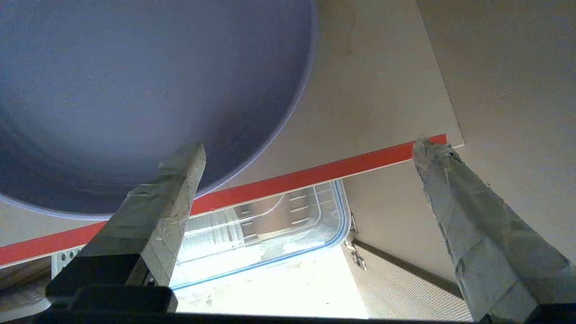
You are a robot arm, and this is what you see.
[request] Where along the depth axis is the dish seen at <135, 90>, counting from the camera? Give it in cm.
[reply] 16.7
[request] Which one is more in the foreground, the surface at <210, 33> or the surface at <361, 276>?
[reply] surface at <210, 33>
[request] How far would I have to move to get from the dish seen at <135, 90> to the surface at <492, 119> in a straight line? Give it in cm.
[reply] 19.3
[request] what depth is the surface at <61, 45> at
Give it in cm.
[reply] 16.7
